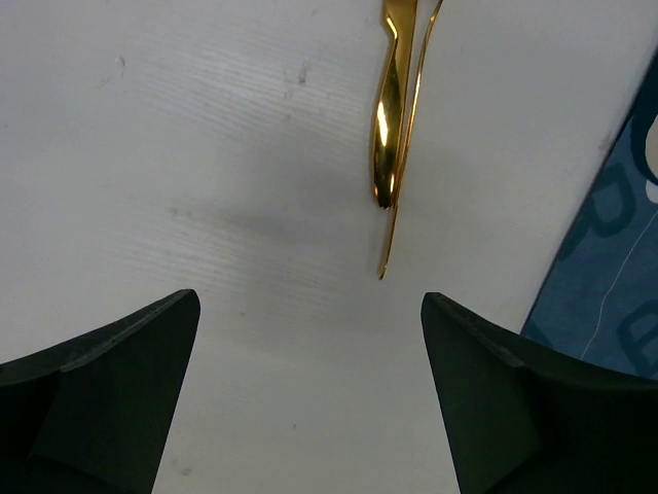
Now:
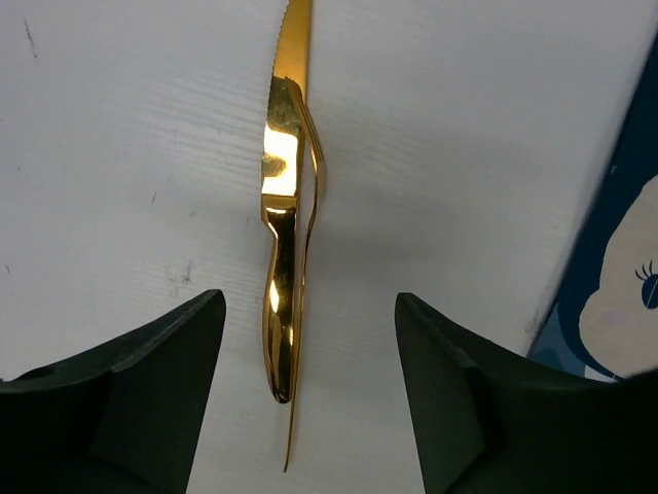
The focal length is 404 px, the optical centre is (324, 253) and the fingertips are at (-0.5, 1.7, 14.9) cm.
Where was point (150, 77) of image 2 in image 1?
out of view
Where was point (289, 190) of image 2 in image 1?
out of view
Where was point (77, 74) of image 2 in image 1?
out of view
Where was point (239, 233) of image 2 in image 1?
[357, 34]
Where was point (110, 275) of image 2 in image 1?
[227, 73]
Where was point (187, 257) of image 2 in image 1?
[304, 58]
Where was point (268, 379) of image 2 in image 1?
[371, 187]
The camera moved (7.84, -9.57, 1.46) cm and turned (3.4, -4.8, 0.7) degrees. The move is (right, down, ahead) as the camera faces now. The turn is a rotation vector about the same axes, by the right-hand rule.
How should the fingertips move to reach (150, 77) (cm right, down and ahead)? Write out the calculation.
Same point in image 1: out of view, so can't triangulate
Depth ≈ 19.1 cm
Right of the camera ≈ -8.4 cm
Down from the camera ≈ -8.4 cm
From the fingertips = (right, down, depth) - fingertips = (-8.4, -8.4, 19.1) - (-0.5, 1.7, 14.9) = (-7.9, -10.1, 4.2) cm
Between the fingers? no
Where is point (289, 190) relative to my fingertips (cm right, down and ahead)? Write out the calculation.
Same point in image 1: out of view, so can't triangulate
Depth ≈ 19.9 cm
Right of the camera = (x - centre x) · depth / focal length = (289 - 324) · 19.9 / 404 = -1.7 cm
Down from the camera = (y - centre y) · depth / focal length = (190 - 253) · 19.9 / 404 = -3.1 cm
From the fingertips = (right, down, depth) - fingertips = (-1.7, -3.1, 19.9) - (-0.5, 1.7, 14.9) = (-1.2, -4.8, 5.0) cm
Between the fingers? no
